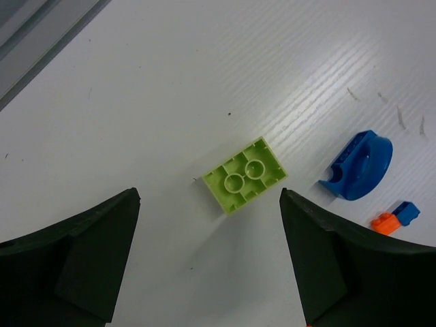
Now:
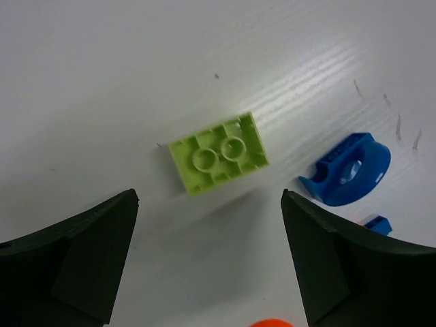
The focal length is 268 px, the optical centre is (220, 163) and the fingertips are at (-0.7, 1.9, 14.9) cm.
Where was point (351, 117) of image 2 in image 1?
[353, 120]
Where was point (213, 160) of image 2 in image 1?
[241, 182]
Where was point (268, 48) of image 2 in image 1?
[266, 81]
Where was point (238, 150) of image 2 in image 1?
[259, 170]
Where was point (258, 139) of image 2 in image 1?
[273, 157]
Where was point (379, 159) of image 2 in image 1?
[382, 150]
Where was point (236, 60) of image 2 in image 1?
[242, 97]
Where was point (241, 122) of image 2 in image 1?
[256, 147]
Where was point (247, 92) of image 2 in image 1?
[257, 120]
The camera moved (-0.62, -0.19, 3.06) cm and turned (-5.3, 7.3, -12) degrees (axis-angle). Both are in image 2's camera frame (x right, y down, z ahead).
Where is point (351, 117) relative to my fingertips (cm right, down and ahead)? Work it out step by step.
Same point in image 1: (353, 120)
Lens distortion: small
Without the rotation = (353, 120) rotated by (5.3, -7.3, 12) degrees = (323, 122)
Shift in x = 323 - 351 = -28 px
Pixels from centre = 323 - 220 = 103 px
Depth = (focal length · move right - pixels from centre · move ahead) / shift = (268 · (-0.62) - 103 · 3.06) / (-28) = (-166.16 - 315.18) / (-28) = -481.34 / (-28) = 17.2 cm
Right of the camera = (x - centre x) · depth / focal length = (351 - 220) · 17.2 / 268 = 8.4 cm
Down from the camera = (y - centre y) · depth / focal length = (117 - 163) · 17.2 / 268 = -3.0 cm
Offset = (right, down, depth) - fingertips = (8.4, -3.0, 17.2) - (-0.7, 1.9, 14.9) = (9.1, -4.9, 2.3) cm
Between the fingers? no
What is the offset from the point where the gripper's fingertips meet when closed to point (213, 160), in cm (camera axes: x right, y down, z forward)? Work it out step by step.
Same point in image 1: (241, 182)
Lens distortion: small
Without the rotation = (241, 182) rotated by (5.3, -7.3, 12) degrees = (205, 158)
Shift in x = 205 - 213 = -8 px, too small to triangulate
Estimated depth ≈ 14.5 cm
Right of the camera = (x - centre x) · depth / focal length = (213 - 220) · 14.5 / 268 = -0.4 cm
Down from the camera = (y - centre y) · depth / focal length = (160 - 163) · 14.5 / 268 = -0.2 cm
Offset = (right, down, depth) - fingertips = (-0.4, -0.2, 14.5) - (-0.7, 1.9, 14.9) = (0.3, -2.1, -0.4) cm
Between the fingers? maybe
